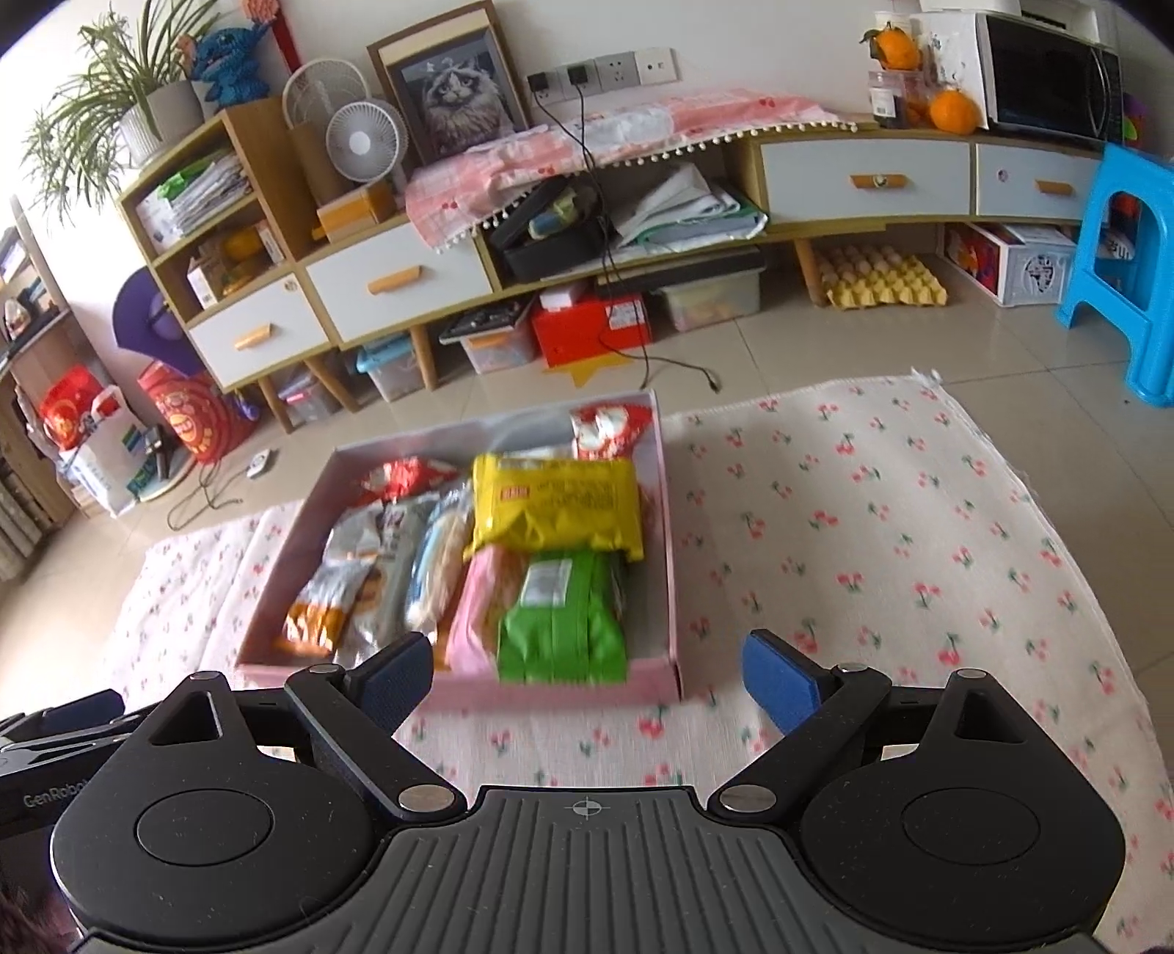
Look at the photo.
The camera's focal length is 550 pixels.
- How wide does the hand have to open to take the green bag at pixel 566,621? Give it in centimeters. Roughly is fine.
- ~5 centimeters
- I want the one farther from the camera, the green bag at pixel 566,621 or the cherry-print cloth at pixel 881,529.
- the cherry-print cloth
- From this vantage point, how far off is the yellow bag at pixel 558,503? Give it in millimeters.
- ~260 millimeters
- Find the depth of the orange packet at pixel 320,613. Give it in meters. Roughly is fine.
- ~0.29 meters
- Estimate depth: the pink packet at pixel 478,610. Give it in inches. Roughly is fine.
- ~10 inches
